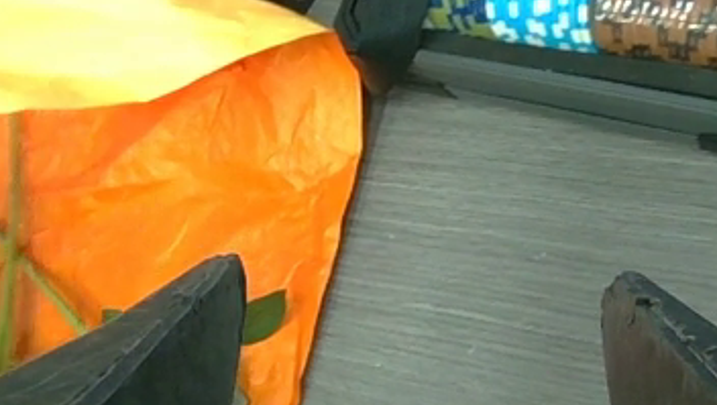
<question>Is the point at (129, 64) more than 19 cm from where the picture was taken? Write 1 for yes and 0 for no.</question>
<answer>1</answer>
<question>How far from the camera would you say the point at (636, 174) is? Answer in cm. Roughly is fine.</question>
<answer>35</answer>
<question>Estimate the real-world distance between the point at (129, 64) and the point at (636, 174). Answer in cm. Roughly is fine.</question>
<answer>21</answer>
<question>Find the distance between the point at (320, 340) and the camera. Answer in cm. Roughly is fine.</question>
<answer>41</answer>
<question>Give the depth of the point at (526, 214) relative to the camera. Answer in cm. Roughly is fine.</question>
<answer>37</answer>
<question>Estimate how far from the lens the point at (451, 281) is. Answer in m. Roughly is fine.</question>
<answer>0.38</answer>
